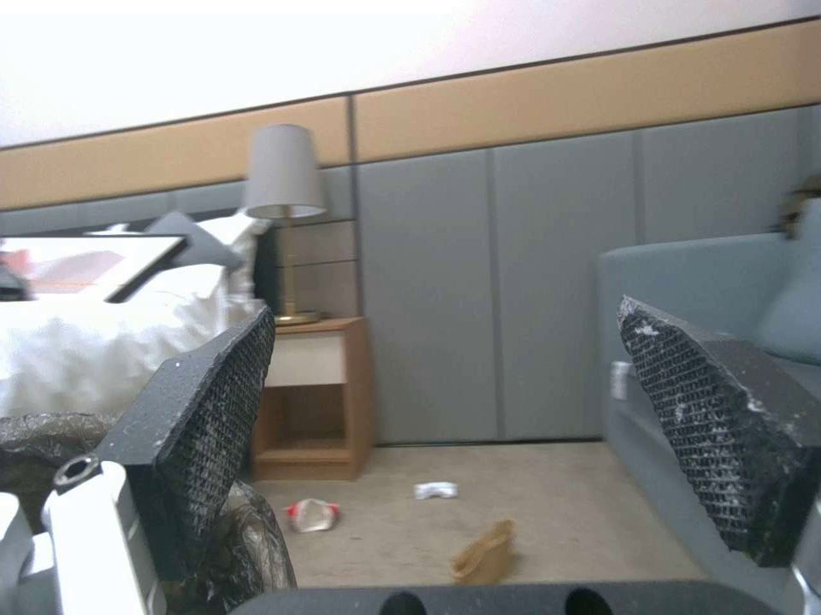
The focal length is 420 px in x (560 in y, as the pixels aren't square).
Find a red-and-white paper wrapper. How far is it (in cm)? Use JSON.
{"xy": [312, 515], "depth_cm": 117.4}
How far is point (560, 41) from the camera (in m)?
1.60
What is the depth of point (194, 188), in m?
1.84
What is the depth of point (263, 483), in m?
1.48
